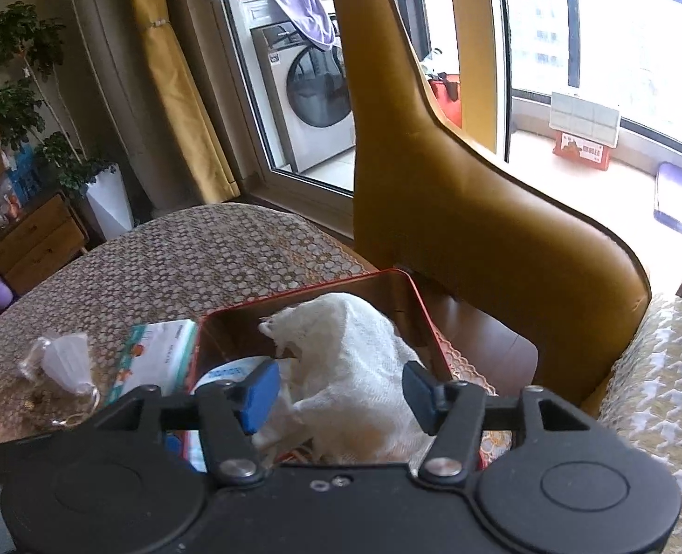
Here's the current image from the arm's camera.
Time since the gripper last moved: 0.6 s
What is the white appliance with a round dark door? A front-loading washing machine
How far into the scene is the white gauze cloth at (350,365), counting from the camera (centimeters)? ~19.9 centimeters
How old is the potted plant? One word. Unknown
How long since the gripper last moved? 0.6 seconds
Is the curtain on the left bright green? No, it's yellow.
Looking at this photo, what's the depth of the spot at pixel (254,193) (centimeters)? ~159.4 centimeters
